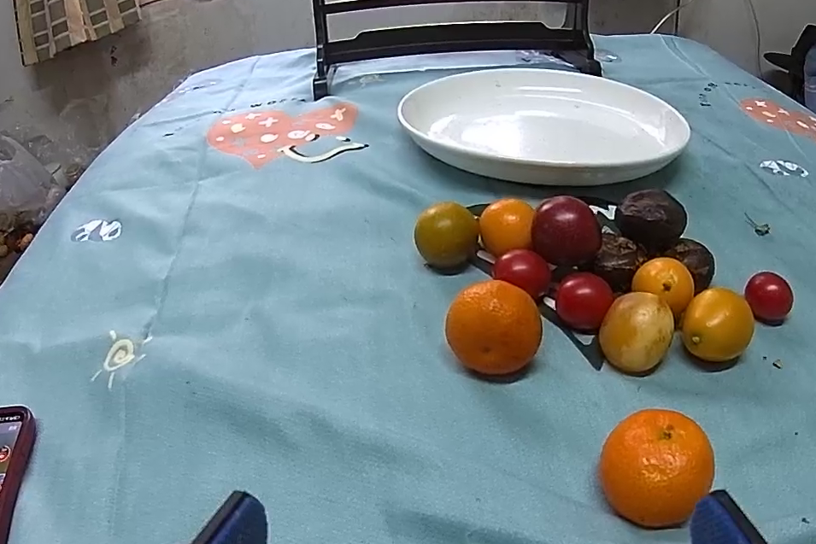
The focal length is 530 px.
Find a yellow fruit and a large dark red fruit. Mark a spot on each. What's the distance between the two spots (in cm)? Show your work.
Yellow fruit: pixel (636, 329), depth ≈ 23.4 cm
Large dark red fruit: pixel (564, 220), depth ≈ 27.3 cm
Difference in the image plane ≈ 6.5 cm
Depth difference = 27.3 - 23.4 = 3.9 cm
Straight-line distance = sqrt(difference in the image plane^2 + depth difference^2) = sqrt(6.5^2 + 3.9^2) = 7.6 cm
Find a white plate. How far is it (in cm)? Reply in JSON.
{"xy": [507, 124], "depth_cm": 45.8}
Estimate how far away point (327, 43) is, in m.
0.564
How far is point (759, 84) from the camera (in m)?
0.621
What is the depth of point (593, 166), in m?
0.335
